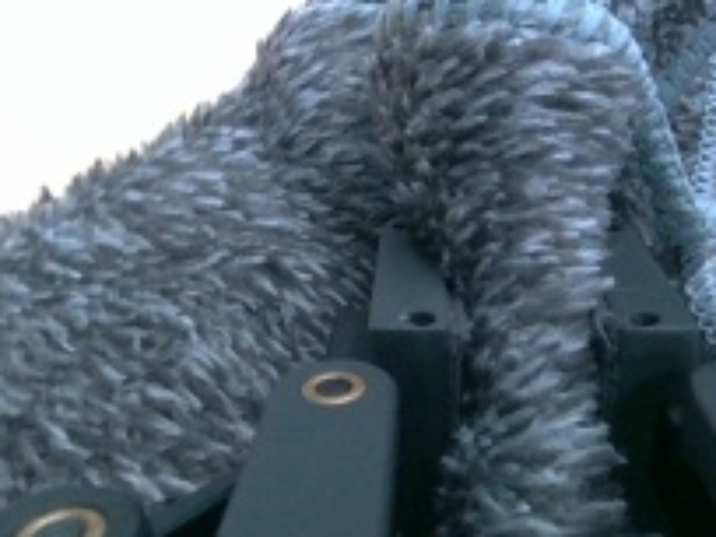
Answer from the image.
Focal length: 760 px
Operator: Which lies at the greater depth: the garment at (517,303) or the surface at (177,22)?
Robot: the surface at (177,22)
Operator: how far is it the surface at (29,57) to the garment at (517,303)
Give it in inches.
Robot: 10.9 in
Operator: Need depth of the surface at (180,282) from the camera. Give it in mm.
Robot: 106 mm
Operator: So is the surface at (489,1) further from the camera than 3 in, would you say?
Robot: yep
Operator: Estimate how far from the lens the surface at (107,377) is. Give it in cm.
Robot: 9.9 cm
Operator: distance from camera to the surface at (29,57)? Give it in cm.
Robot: 31.0 cm
